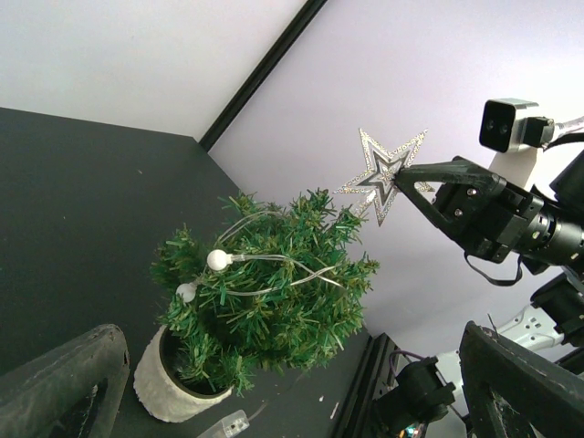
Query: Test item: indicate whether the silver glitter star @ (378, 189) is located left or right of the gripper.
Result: Right, I think.
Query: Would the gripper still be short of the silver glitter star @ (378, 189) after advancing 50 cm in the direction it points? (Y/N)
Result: N
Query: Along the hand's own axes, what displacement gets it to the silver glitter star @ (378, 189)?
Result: Go 7.0 cm right, 3.8 cm down and 22.2 cm forward.
